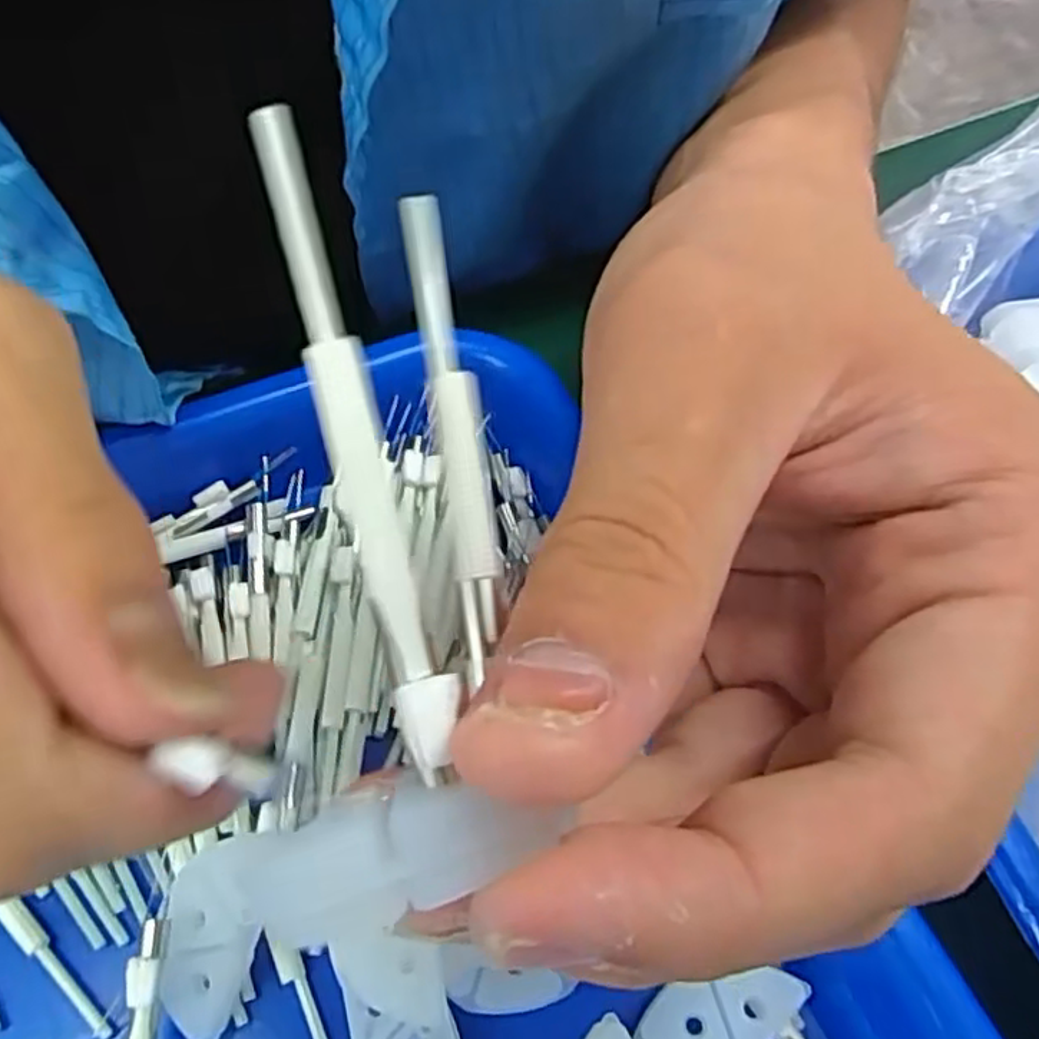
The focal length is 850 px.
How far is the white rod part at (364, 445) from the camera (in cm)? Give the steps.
Endpoints: (264, 106), (446, 766)
Real size: about 6.6 cm
Apparent size = sqrt((446 - 264)^2 + (766 - 106)^2) = 685 px
Distance from the camera = focal length * real size / apparent size = 850 * 6.6 / 685 = 8.2 cm
